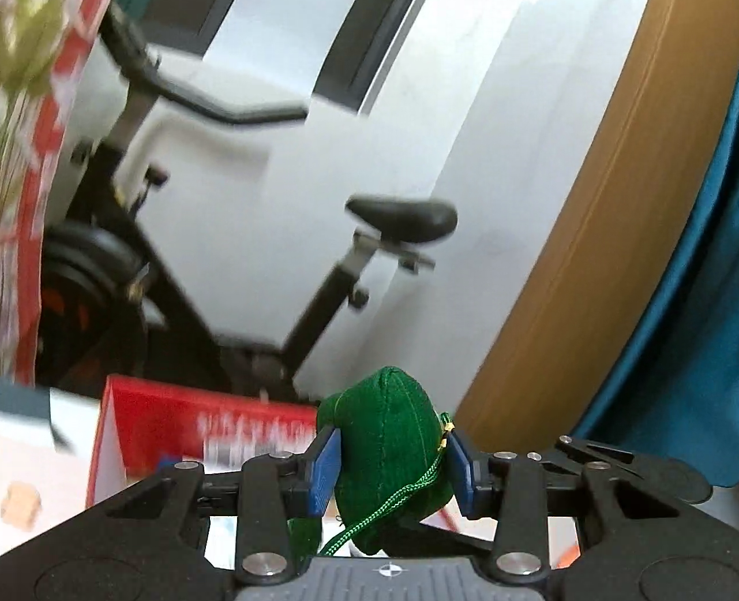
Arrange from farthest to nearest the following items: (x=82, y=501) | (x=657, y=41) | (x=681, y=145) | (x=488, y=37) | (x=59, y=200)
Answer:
(x=488, y=37)
(x=59, y=200)
(x=681, y=145)
(x=657, y=41)
(x=82, y=501)

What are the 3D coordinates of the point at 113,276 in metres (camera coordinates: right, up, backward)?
(-0.524, 0.058, -0.774)

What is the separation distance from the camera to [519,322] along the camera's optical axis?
763 mm

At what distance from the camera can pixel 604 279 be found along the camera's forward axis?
733 mm

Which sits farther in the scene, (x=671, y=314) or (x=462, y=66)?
(x=462, y=66)

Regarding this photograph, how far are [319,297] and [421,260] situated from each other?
0.808 ft

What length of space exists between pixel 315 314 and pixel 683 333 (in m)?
0.800

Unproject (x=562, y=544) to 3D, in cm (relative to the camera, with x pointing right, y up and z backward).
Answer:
(29.1, -36.6, -53.0)

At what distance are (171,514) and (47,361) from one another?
997 mm

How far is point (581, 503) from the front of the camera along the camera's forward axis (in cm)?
8.2

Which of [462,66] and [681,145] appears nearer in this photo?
[681,145]

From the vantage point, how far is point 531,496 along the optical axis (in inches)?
3.02

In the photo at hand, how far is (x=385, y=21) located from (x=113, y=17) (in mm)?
823

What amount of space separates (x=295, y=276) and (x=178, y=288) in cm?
39.9

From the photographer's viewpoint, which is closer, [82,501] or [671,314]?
[82,501]

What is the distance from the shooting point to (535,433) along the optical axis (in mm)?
861

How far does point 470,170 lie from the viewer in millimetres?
1071

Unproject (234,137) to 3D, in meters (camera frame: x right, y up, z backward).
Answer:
(-0.348, 0.421, -1.018)

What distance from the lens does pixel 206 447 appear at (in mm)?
388

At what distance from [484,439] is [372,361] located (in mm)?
527

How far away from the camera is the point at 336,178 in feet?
3.736

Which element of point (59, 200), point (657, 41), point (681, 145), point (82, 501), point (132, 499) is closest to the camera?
point (132, 499)

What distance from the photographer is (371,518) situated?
0.127 meters
